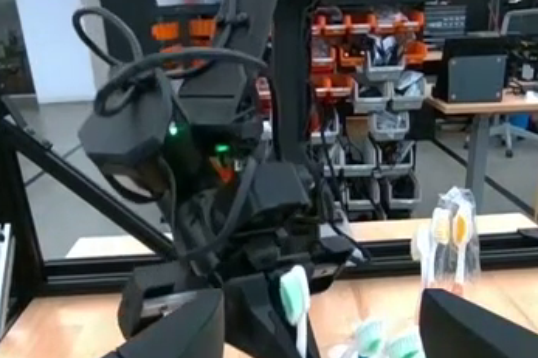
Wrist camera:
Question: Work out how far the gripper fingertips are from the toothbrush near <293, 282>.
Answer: 21.9 cm

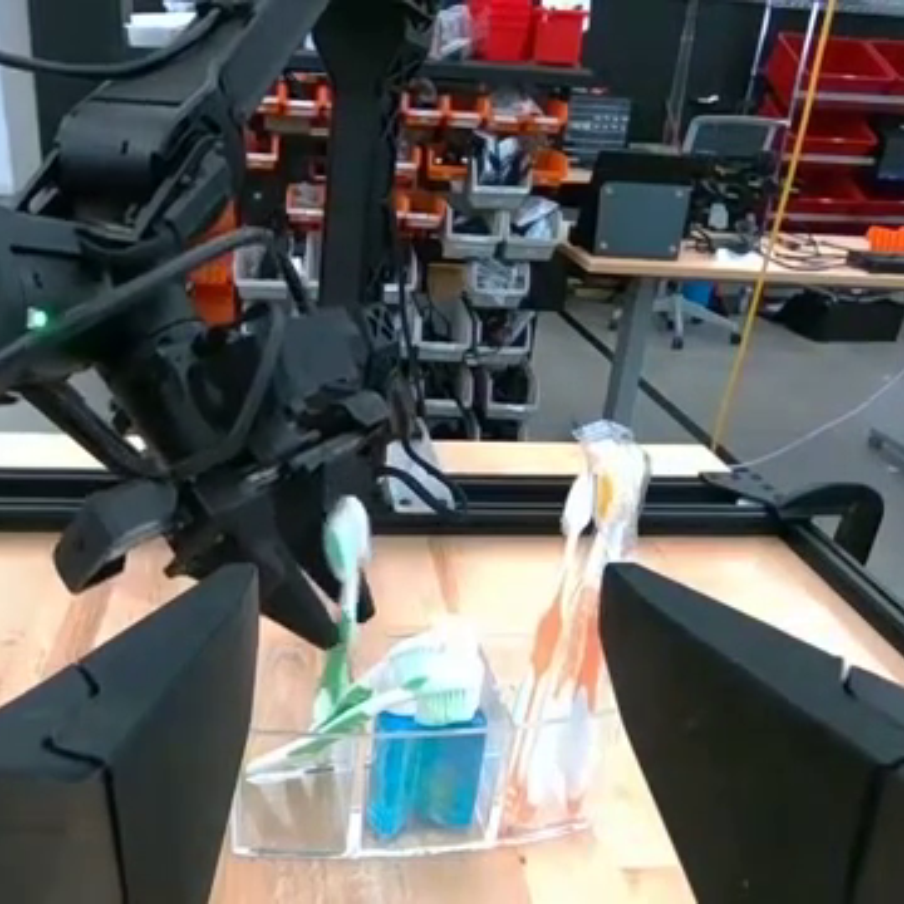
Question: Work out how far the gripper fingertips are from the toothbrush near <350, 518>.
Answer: 26.0 cm

